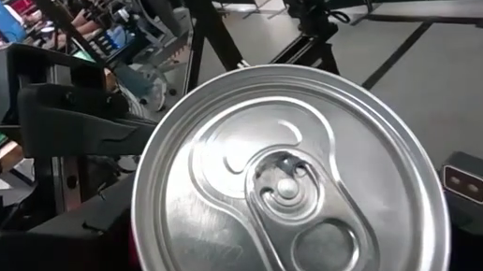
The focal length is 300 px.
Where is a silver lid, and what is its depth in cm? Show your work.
Position in the image: (287, 194)
Endpoints: (138, 174), (435, 174)
Span in the image = 435 − 138 = 297 px
Actual span ≈ 6.3 cm
Depth = focal length × actual span / span in the image = 300 × 6.3 / 297 = 6.4 cm
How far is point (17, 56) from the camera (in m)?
0.141
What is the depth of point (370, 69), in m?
1.701
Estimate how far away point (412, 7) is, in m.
1.905
